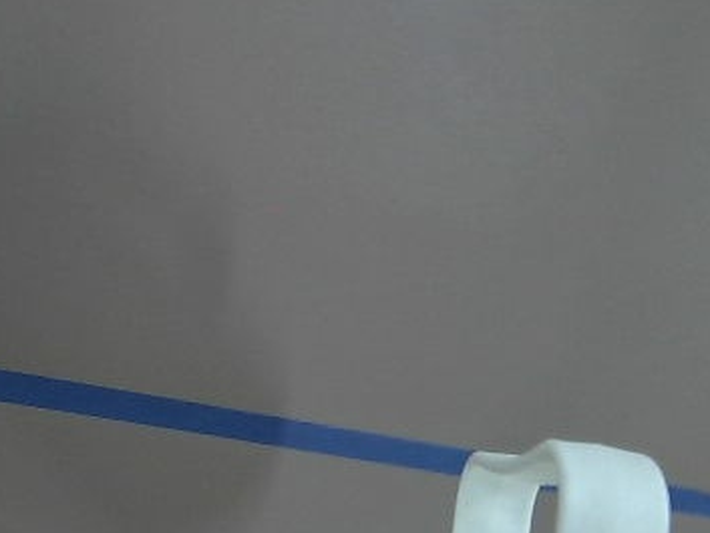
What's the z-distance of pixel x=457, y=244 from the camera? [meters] Depth: 0.343 meters.
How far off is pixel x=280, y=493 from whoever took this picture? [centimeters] Around 31.1 centimeters.
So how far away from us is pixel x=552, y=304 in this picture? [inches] About 14.0 inches from the camera.
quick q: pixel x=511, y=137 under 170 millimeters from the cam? No.
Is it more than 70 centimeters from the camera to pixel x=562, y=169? No.
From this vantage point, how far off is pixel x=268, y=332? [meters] Close to 0.315 meters.
